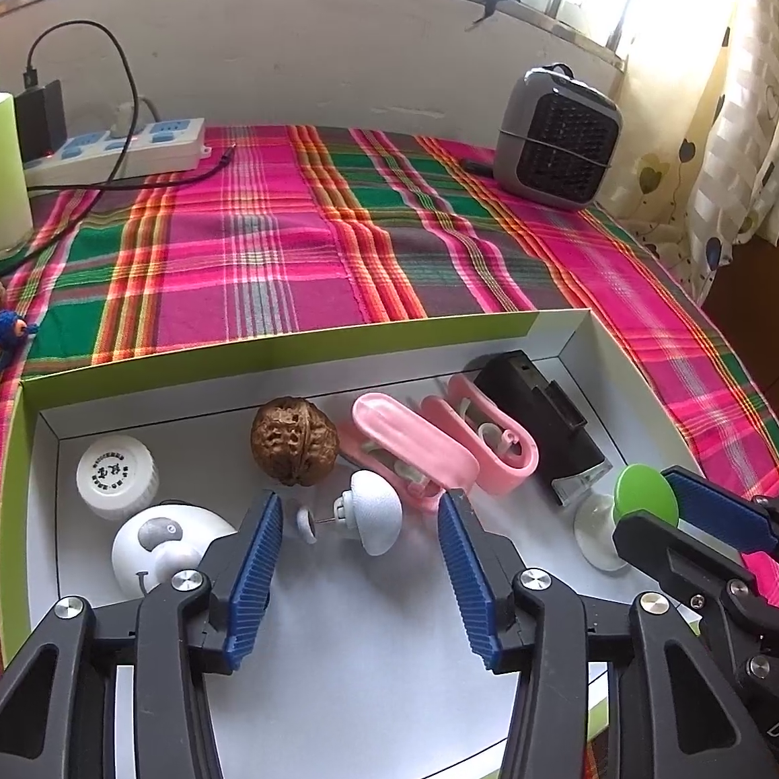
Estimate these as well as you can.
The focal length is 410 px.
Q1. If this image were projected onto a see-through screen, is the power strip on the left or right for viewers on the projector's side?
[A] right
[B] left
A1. B

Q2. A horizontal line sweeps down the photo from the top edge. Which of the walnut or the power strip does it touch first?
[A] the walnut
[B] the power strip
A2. B

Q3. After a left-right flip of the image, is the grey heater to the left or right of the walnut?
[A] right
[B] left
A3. B

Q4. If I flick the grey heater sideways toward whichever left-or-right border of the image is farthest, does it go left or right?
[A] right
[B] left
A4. B

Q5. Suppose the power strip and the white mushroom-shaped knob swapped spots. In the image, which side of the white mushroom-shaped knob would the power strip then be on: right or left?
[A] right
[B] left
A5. A

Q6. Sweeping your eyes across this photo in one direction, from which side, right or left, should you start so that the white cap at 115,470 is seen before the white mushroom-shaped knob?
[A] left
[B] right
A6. A

